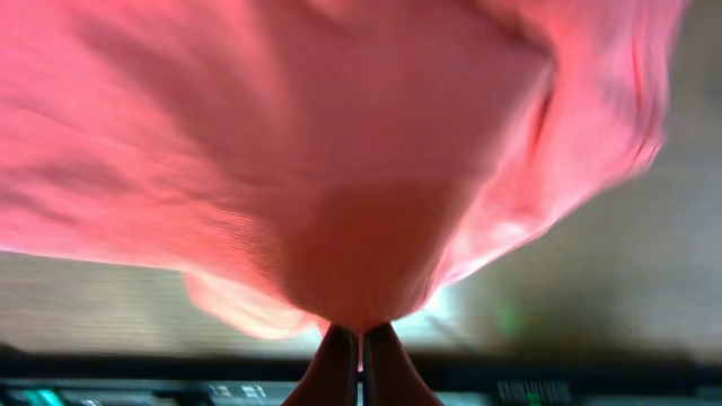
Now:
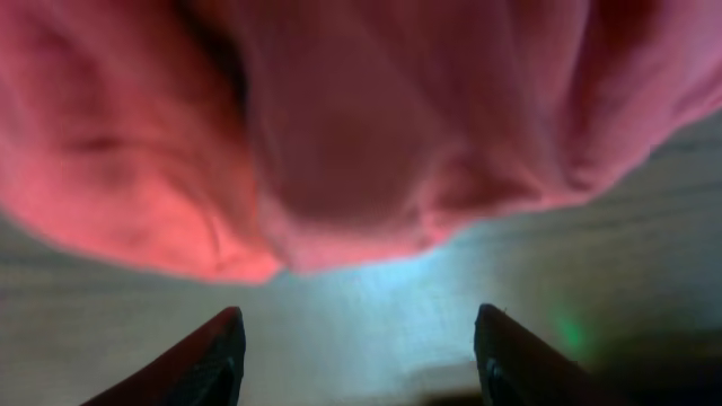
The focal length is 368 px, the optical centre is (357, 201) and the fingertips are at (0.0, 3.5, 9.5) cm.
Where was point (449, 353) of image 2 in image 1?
[422, 338]
